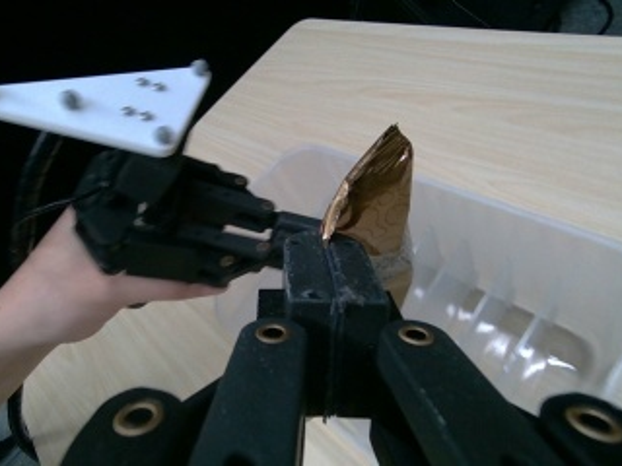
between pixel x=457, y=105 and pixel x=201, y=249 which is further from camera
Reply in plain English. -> Between pixel x=201, y=249 and pixel x=457, y=105, the one that lies farther from the camera is pixel x=457, y=105.
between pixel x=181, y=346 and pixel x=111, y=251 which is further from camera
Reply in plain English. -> Between pixel x=111, y=251 and pixel x=181, y=346, the one that lies farther from the camera is pixel x=181, y=346.
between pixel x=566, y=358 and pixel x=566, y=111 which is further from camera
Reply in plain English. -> Between pixel x=566, y=111 and pixel x=566, y=358, the one that lies farther from the camera is pixel x=566, y=111.
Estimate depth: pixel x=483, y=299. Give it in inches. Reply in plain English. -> From the viewpoint of this photo, pixel x=483, y=299 is 11.0 inches away.
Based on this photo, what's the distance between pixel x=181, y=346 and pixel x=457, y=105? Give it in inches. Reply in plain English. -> Pixel x=181, y=346 and pixel x=457, y=105 sit about 13.3 inches from each other.
